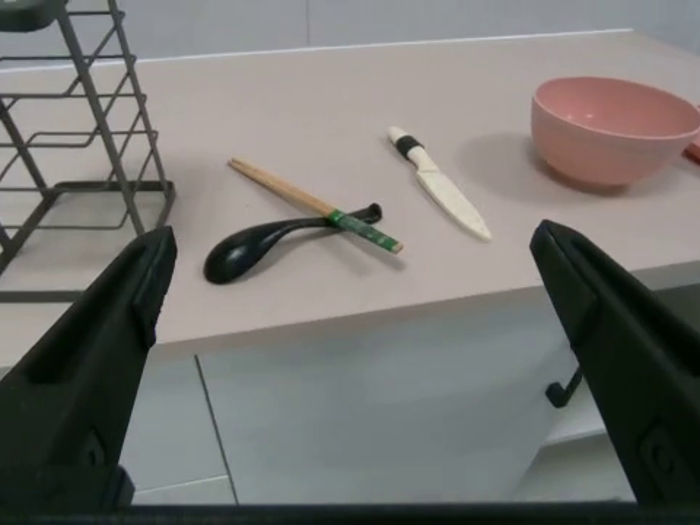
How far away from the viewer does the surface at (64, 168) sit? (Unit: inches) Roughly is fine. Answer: Roughly 19 in
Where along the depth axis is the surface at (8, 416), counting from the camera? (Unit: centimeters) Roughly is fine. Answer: Roughly 7 cm
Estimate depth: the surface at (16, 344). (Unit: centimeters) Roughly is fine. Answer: Roughly 31 cm
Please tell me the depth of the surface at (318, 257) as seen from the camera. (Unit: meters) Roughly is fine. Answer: Roughly 0.39 m
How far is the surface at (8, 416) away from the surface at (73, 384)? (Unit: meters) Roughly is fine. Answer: Roughly 0.01 m
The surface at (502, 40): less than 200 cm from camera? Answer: Yes
